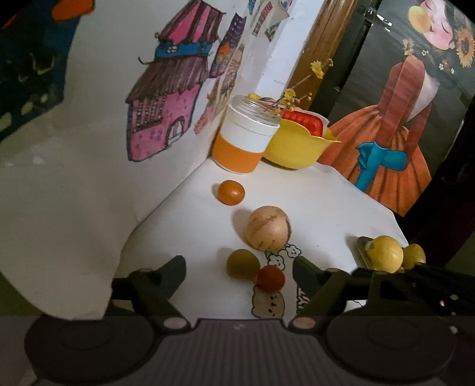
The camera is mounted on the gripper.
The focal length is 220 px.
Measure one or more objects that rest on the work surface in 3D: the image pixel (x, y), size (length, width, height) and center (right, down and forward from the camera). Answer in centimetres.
1. orange ball: [270, 278], [2.4, 1.7, 2.0], [2.8, 7.8, 18.0] cm
2. wooden ball: [242, 264], [2.7, 1.8, 2.2], [0.3, 6.5, 18.1] cm

